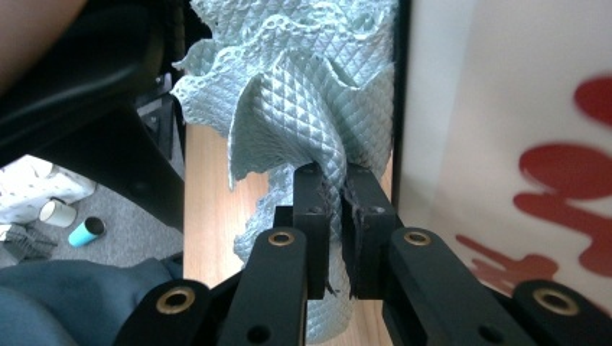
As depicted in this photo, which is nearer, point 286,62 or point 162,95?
point 286,62

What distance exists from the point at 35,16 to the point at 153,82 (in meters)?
0.064

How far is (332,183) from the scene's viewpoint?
0.298ft

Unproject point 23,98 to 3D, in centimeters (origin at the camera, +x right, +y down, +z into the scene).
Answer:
(-17.4, -4.6, 19.2)

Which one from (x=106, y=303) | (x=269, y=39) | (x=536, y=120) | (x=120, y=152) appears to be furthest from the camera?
(x=120, y=152)

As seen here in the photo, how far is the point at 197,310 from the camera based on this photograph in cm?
5.3

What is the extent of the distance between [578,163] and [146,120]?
1.478 meters

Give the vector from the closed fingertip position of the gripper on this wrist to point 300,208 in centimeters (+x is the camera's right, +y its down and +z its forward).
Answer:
(-1.0, 0.2, -3.6)

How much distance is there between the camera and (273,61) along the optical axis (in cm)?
8.5

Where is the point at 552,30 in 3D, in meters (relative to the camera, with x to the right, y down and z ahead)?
(0.040, -0.023, 0.050)

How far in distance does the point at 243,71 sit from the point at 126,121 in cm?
22.1

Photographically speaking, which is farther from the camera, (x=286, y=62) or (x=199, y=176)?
(x=199, y=176)

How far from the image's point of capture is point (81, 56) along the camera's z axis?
0.198 meters

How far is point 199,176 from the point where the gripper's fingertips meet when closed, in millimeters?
164

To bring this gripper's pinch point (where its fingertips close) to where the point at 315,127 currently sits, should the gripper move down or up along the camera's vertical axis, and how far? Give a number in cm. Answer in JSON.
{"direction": "up", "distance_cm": 1.9}

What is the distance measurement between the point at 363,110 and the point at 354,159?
0.017 metres

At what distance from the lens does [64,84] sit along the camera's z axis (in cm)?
18.9

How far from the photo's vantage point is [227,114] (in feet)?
0.303

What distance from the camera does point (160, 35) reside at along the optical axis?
8.58 inches

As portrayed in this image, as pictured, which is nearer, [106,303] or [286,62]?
[286,62]

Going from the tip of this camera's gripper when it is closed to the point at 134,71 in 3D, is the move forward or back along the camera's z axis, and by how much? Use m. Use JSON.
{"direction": "forward", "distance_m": 0.078}

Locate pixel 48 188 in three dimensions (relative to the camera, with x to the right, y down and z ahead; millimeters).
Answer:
(-962, 58, 1167)

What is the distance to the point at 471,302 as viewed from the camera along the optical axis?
52 mm

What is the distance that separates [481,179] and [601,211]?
0.023 metres

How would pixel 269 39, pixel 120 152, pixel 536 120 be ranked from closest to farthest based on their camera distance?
1. pixel 536 120
2. pixel 269 39
3. pixel 120 152

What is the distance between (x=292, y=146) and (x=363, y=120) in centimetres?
2.2

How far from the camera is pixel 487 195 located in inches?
3.27
